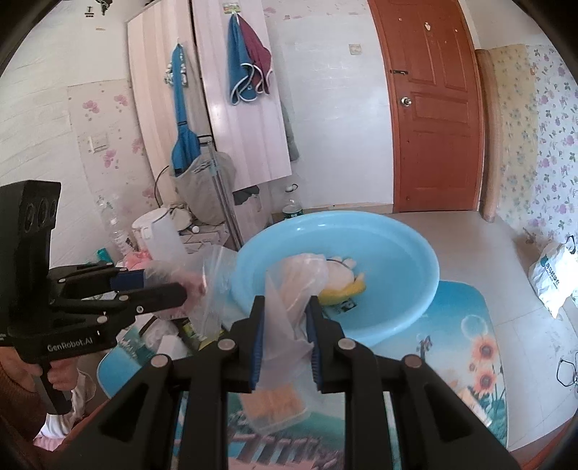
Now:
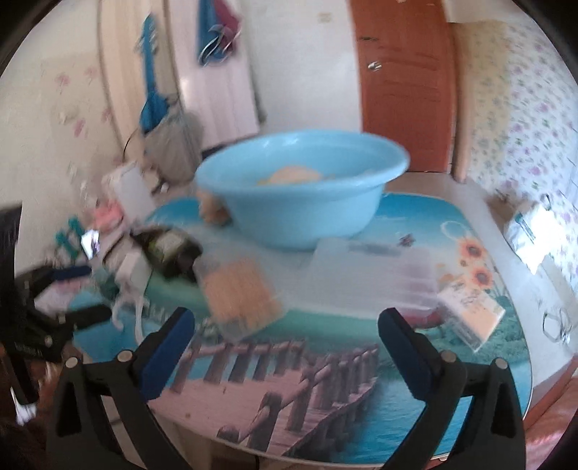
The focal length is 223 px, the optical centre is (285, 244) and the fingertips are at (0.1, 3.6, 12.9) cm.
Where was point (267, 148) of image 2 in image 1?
[300, 231]
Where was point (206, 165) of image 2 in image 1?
[240, 259]
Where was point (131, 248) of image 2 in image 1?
[168, 329]
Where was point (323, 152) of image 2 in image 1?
[358, 236]
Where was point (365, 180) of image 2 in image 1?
[398, 327]
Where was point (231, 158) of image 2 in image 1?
[263, 245]
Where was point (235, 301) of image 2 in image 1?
[265, 403]
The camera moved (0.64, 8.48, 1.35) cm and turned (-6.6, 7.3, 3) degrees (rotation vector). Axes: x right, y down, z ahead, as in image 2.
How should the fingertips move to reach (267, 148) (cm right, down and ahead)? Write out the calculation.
Same point in image 1: (300, 231)
Lens distortion: too large to triangulate
Depth by eye ≈ 30.6 cm
Right of the camera ≈ -2.7 cm
Down from the camera ≈ -14.2 cm
From the fingertips = (right, down, depth) - fingertips = (-2.7, -14.2, 30.6) - (0.1, 3.6, 12.9) = (-2.8, -17.8, 17.7) cm
Would closing now pinch that exact spot? no
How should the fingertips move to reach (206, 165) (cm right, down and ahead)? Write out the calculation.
Same point in image 1: (240, 259)
Lens distortion: too large to triangulate
Depth by eye ≈ 23.2 cm
Right of the camera ≈ -9.0 cm
Down from the camera ≈ -9.0 cm
From the fingertips = (right, down, depth) - fingertips = (-9.0, -9.0, 23.2) - (0.1, 3.6, 12.9) = (-9.1, -12.6, 10.3) cm
Would closing now pinch that exact spot? no
